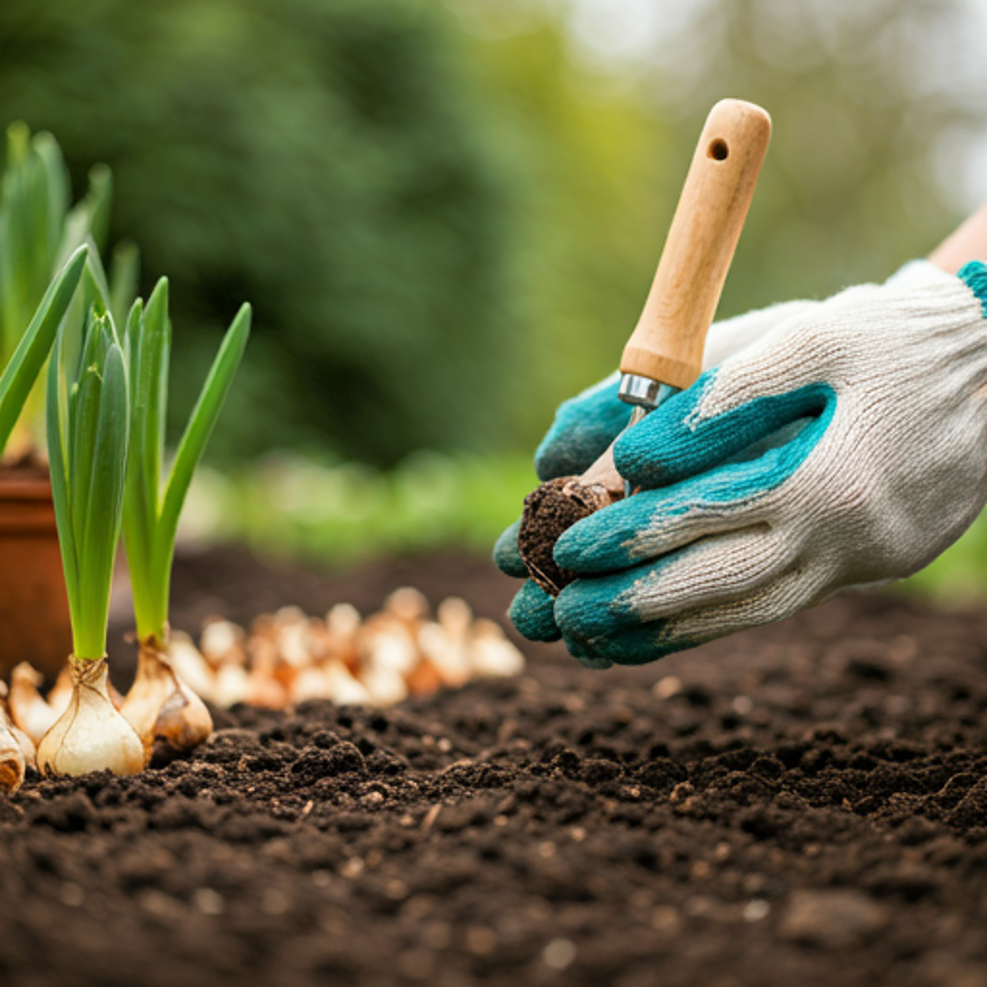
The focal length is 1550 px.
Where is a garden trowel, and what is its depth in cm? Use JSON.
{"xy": [666, 317], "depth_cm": 56.7}
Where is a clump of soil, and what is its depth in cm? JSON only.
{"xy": [554, 525], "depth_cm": 58.0}
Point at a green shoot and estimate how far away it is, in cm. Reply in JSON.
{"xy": [87, 469], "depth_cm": 57.4}
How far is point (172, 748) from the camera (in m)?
0.605
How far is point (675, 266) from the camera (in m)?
0.568
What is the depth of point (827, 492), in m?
0.574
